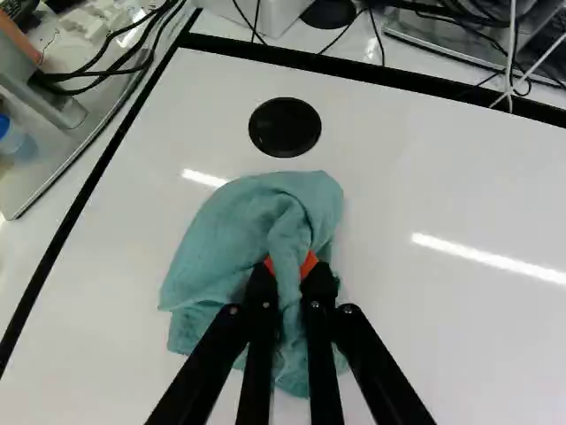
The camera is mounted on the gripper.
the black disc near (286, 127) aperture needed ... 90 mm
